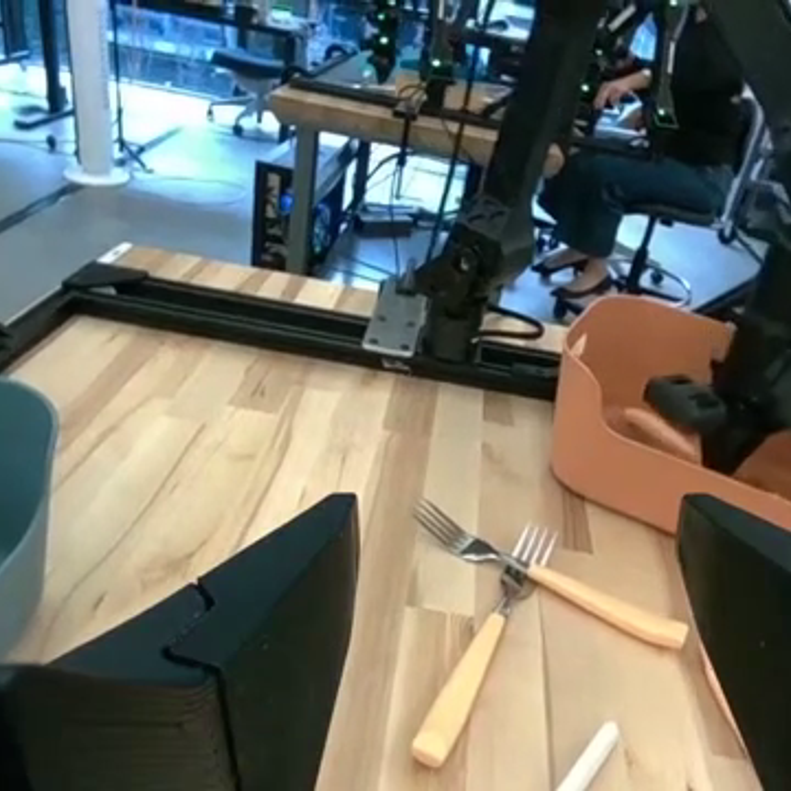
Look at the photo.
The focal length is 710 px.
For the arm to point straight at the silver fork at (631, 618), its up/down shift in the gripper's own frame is 234 mm down.
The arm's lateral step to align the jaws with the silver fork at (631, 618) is 103 mm right.
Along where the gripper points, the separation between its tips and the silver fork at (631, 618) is 290 mm.
